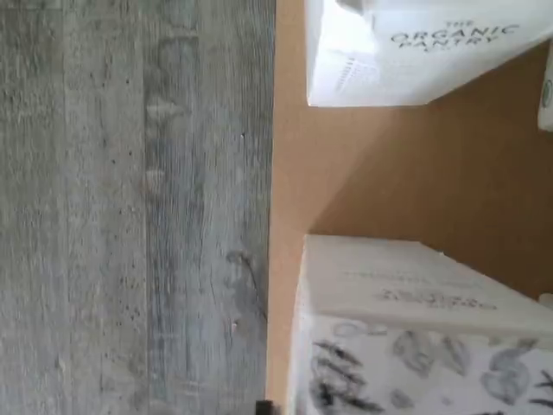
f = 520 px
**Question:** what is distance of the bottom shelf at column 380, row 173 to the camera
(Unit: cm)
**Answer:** 29.2 cm, roughly.

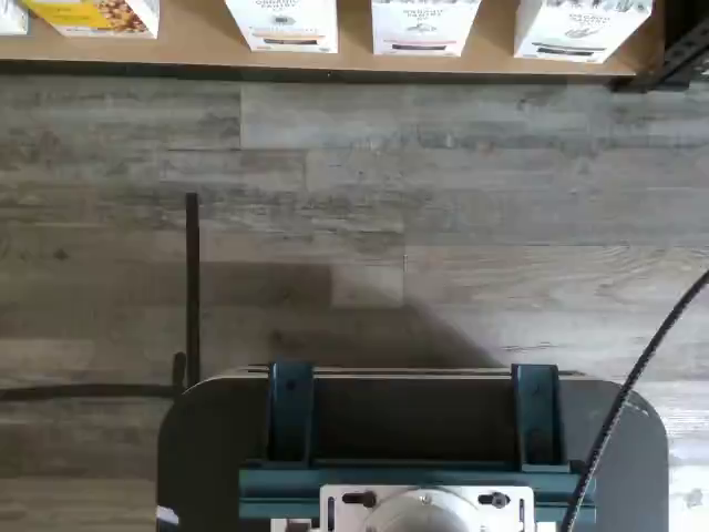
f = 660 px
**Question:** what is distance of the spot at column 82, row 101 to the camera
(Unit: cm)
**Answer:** 100.2 cm, roughly.

